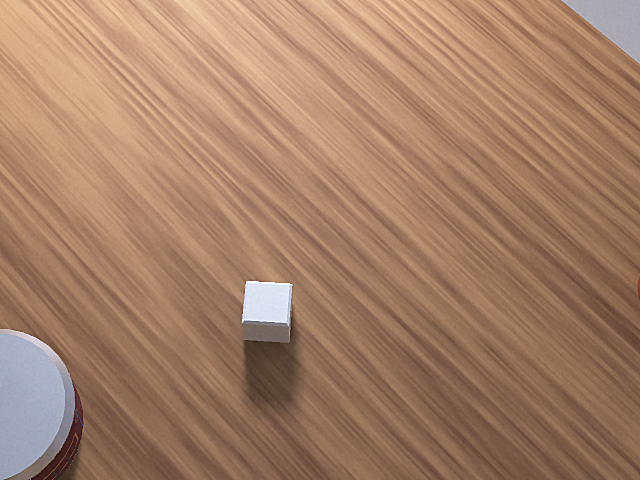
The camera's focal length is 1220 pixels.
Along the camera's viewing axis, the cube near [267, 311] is 24.7in out.
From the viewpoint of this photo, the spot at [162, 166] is 27.3in away.
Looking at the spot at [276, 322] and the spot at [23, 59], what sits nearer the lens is the spot at [276, 322].
